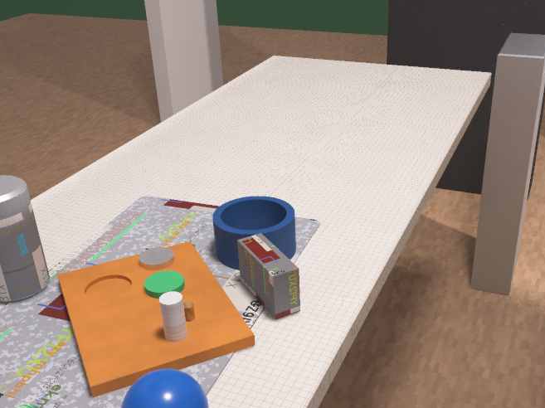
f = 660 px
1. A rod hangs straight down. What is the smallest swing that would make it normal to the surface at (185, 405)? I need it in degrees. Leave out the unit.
50
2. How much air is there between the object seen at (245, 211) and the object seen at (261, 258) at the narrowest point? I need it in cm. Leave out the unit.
0.7
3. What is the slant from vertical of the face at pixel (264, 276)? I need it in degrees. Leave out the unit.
0
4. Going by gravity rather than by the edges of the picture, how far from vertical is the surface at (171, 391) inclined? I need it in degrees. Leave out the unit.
67
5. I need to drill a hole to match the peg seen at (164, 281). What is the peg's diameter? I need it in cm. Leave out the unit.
4.1
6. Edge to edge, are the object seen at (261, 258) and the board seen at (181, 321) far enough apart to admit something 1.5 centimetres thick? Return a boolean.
True
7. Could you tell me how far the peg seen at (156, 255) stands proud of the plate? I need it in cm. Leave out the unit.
0.8
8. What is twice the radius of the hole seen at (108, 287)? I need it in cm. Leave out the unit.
4.9
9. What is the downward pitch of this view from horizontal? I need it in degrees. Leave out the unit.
27
